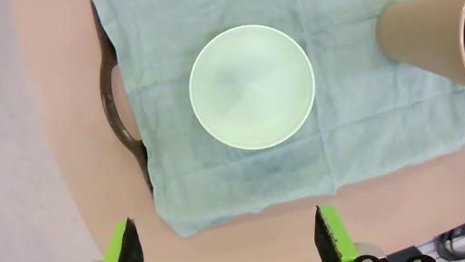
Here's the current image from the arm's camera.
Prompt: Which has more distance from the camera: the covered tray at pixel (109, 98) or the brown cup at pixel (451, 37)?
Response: Farther: the covered tray

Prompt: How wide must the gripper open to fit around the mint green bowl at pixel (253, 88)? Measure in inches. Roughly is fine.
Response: Around 5 in across.

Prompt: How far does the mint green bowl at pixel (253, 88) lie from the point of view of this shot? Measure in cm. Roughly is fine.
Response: The camera is 34 cm from the mint green bowl at pixel (253, 88).

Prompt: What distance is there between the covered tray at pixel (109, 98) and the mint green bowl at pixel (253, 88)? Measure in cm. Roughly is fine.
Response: Around 15 cm.

